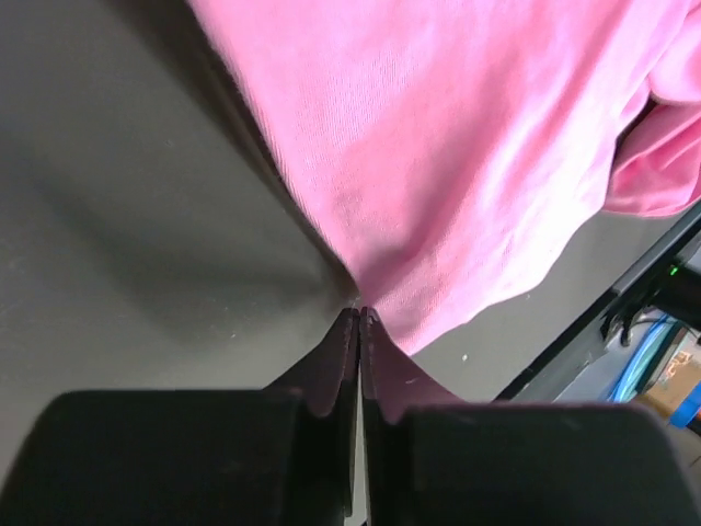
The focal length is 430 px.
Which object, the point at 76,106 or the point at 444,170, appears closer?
the point at 76,106

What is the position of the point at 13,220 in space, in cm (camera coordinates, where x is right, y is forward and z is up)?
(-6.9, 8.5, 0.9)

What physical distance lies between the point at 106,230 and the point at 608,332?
20.92 inches

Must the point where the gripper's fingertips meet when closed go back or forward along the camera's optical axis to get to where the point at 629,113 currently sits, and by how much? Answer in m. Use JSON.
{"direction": "forward", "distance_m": 0.050}

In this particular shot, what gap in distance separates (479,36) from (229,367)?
130 millimetres

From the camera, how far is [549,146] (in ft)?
0.46

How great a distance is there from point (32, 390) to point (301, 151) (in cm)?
9.2

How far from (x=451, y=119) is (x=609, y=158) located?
0.11 metres

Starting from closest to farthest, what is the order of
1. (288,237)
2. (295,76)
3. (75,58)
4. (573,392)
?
(75,58), (295,76), (288,237), (573,392)

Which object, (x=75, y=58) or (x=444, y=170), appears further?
(x=444, y=170)

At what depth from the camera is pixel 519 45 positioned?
12.2 centimetres

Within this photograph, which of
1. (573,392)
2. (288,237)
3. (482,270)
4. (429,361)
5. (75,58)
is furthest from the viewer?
(573,392)

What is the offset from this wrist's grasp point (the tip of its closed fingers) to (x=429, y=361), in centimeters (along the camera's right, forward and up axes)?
(4.2, 9.9, -3.7)

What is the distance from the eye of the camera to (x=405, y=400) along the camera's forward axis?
0.07 m

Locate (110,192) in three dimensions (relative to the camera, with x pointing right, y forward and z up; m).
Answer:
(-0.054, 0.094, 0.016)

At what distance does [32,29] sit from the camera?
72mm

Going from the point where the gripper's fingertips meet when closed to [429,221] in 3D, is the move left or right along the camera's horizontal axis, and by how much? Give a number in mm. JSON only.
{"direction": "right", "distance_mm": 24}

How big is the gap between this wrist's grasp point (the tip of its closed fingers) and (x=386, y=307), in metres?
0.01

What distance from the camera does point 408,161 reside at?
13.3 cm

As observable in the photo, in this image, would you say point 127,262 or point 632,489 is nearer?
point 632,489

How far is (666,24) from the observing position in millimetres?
157

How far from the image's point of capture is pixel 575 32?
12.4cm

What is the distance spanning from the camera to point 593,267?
13.81 inches

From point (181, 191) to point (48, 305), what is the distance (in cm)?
4.0

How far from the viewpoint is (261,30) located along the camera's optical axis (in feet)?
0.29

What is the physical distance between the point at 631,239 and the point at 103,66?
16.39 inches

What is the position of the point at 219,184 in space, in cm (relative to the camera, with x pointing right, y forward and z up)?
(-3.5, 10.9, 2.0)
